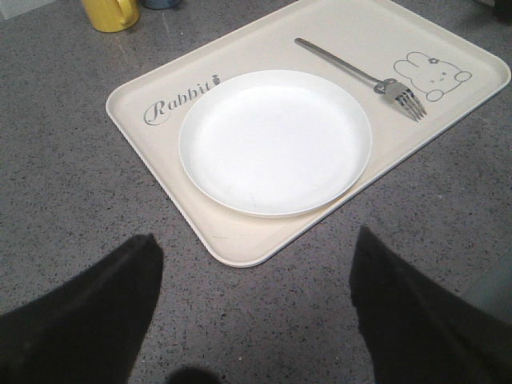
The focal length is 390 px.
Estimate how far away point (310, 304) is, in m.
0.298
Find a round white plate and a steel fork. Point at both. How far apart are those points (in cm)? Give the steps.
Round white plate: pixel (276, 142), depth ≈ 39.1 cm
Steel fork: pixel (392, 88), depth ≈ 42.5 cm
Offset in the image plane ≈ 14.0 cm
Depth offset = 42.5 - 39.1 = 3.4 cm
Distance = √(offset in the image plane² + depth offset²) = √(14.0² + 3.4²) = 14.4 cm
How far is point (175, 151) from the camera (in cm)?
39.5
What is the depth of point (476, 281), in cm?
30.2
